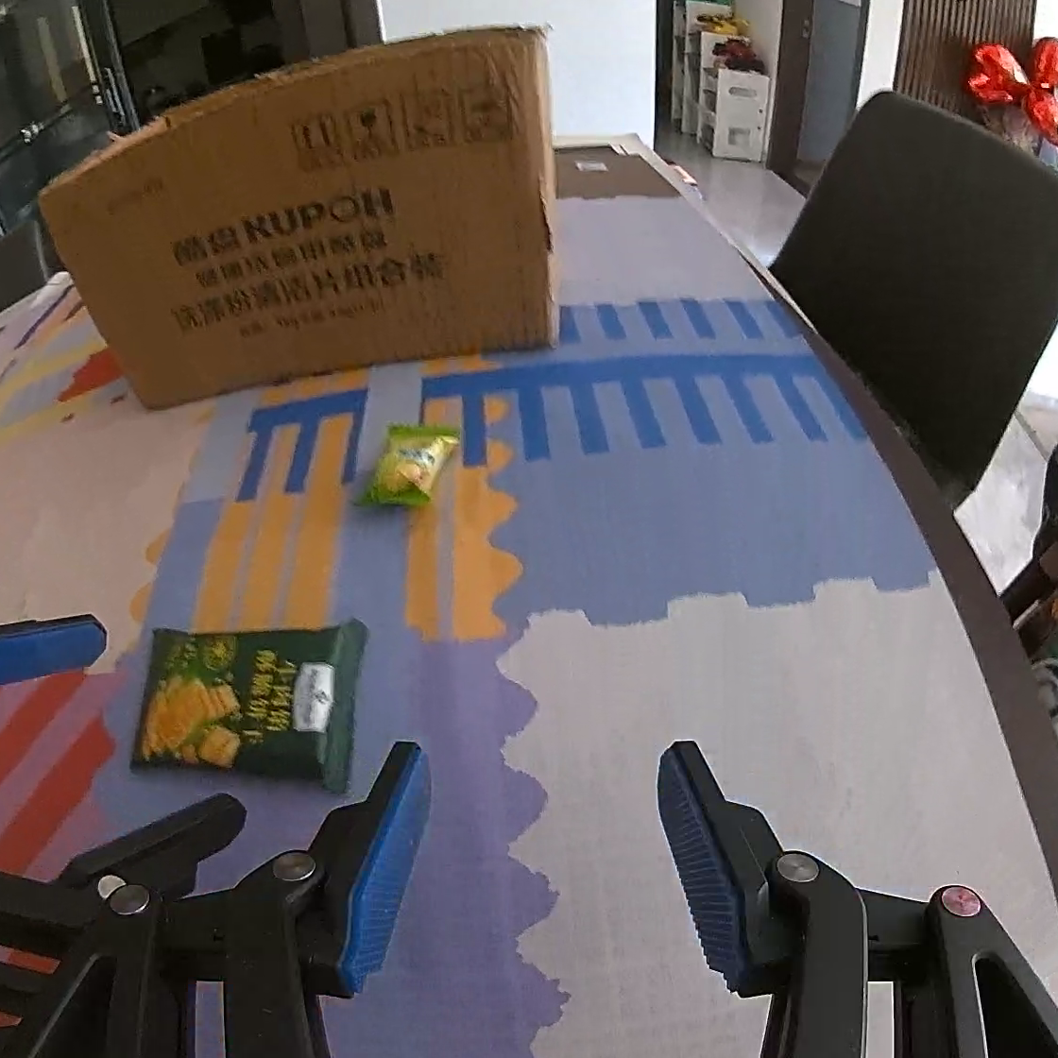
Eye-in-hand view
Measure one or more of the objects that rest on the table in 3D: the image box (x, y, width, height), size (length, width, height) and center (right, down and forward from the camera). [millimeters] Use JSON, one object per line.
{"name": "small green candy packet", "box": [360, 424, 101, 83], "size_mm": [39, 26, 16], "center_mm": [-44, -24, 217]}

